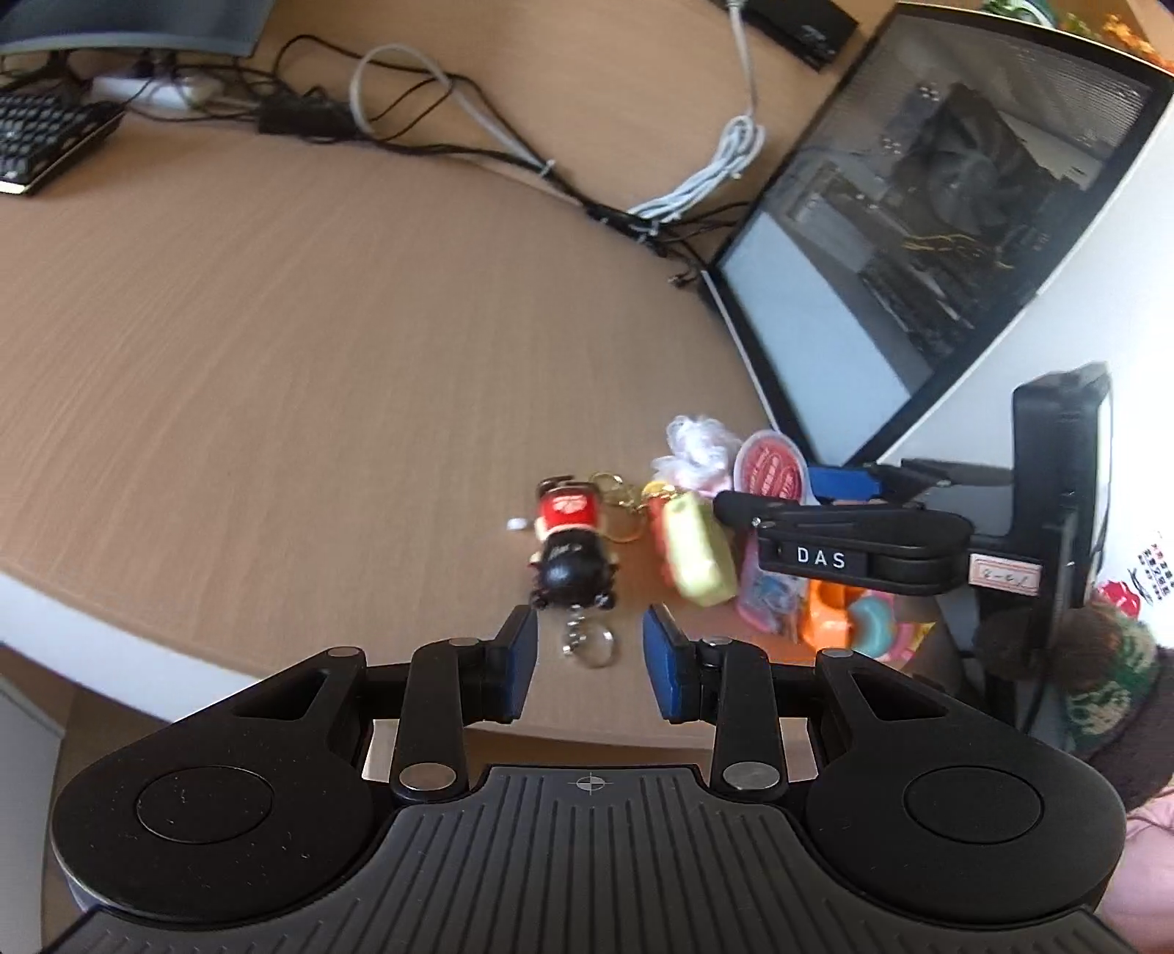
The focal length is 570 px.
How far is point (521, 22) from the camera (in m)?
0.41
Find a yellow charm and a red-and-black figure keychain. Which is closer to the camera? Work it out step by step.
Yellow charm: at (698, 557), depth ≈ 26.4 cm
Red-and-black figure keychain: at (571, 543), depth ≈ 23.5 cm
Comparison: 23.5 < 26.4
Closer: red-and-black figure keychain
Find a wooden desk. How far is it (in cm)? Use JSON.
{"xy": [257, 330], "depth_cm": 25.8}
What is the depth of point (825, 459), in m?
0.35
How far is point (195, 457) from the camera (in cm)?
20.1
